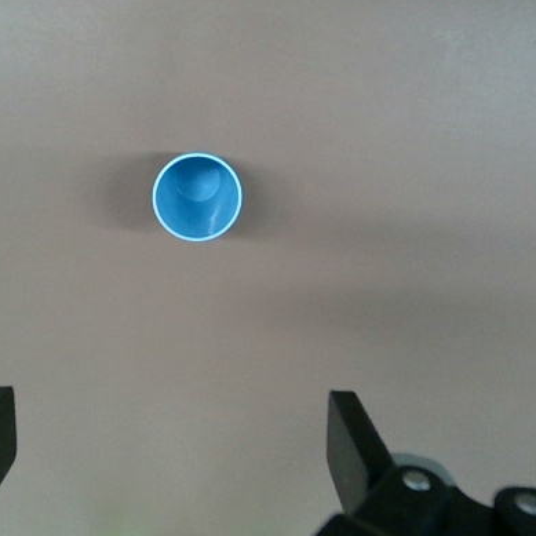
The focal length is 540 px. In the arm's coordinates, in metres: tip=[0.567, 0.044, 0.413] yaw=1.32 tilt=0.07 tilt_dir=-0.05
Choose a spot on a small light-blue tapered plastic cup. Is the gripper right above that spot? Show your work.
Small light-blue tapered plastic cup: pixel (197, 190)
Spot straight below the gripper: (192, 192)
Gap right in the picture ≈ 0.006 m
Gap up in the picture ≈ 0.001 m
Picture right, in the arm's axes = (cos(yaw), sin(yaw)) = (cos(1.32), sin(1.32)) = (0.248, 0.969)
Picture up, in the arm's axes = (-sin(yaw), cos(yaw)) = (-0.969, 0.248)
Move = gap right * picture right + gap up * picture up = 0.006 * (0.248, 0.969) + 0.001 * (-0.969, 0.248) = (0.001, 0.006) m
Target = tip + move = (0.567, 0.044) + (0.001, 0.006) = (0.568, 0.050) m
Length of the move = sqrt(0.001^2 + 0.006^2) = 0.006 m
Lined up (within 0.02 m)? 0.006 < 0.02, so yes
